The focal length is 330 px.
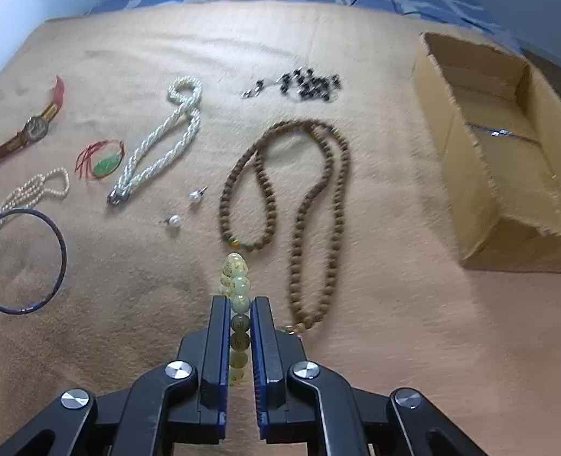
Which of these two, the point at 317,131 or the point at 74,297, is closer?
the point at 74,297

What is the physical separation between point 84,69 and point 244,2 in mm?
290

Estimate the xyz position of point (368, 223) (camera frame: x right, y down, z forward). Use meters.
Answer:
(0.064, -0.003, 0.238)

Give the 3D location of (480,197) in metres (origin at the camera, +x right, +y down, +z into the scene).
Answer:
(0.134, -0.019, 0.192)

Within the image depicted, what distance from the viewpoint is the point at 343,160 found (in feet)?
0.88

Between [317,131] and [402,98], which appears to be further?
[402,98]

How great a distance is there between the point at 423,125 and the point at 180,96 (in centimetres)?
25.1

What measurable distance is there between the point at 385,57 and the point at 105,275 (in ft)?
1.32

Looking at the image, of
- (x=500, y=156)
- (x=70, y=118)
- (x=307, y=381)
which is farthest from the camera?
(x=70, y=118)

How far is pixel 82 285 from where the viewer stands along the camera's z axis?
0.673ft

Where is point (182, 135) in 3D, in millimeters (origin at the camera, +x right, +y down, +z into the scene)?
(-89, -85, 288)

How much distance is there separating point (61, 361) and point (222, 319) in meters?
0.16

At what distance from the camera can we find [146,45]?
39.5 cm

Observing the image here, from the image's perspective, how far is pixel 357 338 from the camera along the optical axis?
0.636 feet

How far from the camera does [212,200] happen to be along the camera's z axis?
0.809 ft

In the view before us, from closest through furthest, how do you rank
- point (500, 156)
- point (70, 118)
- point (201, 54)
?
point (500, 156) < point (70, 118) < point (201, 54)

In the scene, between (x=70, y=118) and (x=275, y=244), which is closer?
(x=275, y=244)

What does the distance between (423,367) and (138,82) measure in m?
0.40

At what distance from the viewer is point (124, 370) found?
0.18 m

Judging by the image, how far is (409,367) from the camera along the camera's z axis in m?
0.18

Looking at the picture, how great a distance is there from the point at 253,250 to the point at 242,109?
15.5 centimetres

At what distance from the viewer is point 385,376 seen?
18.1cm

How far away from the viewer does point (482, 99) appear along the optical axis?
0.33 meters
